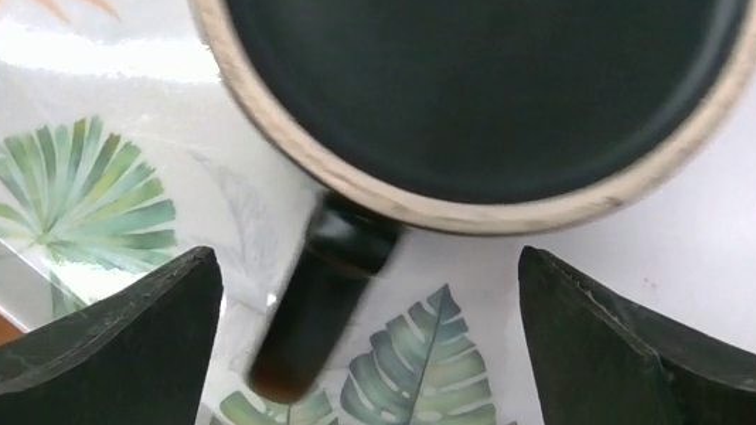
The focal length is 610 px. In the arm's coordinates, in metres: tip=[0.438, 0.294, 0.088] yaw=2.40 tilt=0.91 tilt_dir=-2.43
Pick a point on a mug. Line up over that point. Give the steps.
Mug: pixel (486, 20)
Going straight down, the gripper lands at: (330, 252)
Error right in the image ≈ 0.018 m
Error up in the image ≈ 0.047 m
Image right, in the arm's axes = (cos(yaw), sin(yaw)) = (cos(2.40), sin(2.40)) = (-0.737, 0.675)
Image up, in the arm's axes = (-sin(yaw), cos(yaw)) = (-0.675, -0.737)
Move = error right × image right + error up × image up = 0.018 × (-0.737, 0.675) + 0.047 × (-0.675, -0.737) = (-0.045, -0.022) m
New position = tip + move = (0.438, 0.294) + (-0.045, -0.022) = (0.393, 0.272) m
Length of the move = √((-0.045)² + (-0.022)²) = 0.050 m
Lined up already (within 0.02 m)? 0.050 ≥ 0.02, so no
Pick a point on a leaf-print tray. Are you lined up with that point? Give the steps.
Leaf-print tray: pixel (6, 102)
Going straight down, the gripper lands at: (330, 252)
Error right in the image ≈ -0.107 m
Error up in the image ≈ 0.051 m
Image right, in the arm's axes = (cos(yaw), sin(yaw)) = (cos(2.40), sin(2.40)) = (-0.737, 0.675)
Image up, in the arm's axes = (-sin(yaw), cos(yaw)) = (-0.675, -0.737)
Move = error right × image right + error up × image up = -0.107 × (-0.737, 0.675) + 0.051 × (-0.675, -0.737) = (0.044, -0.110) m
New position = tip + move = (0.438, 0.294) + (0.044, -0.110) = (0.482, 0.184) m
Length of the move = √(0.044² + (-0.110)²) = 0.118 m
Lined up (within 0.02 m)? 0.118 ≥ 0.02, so no
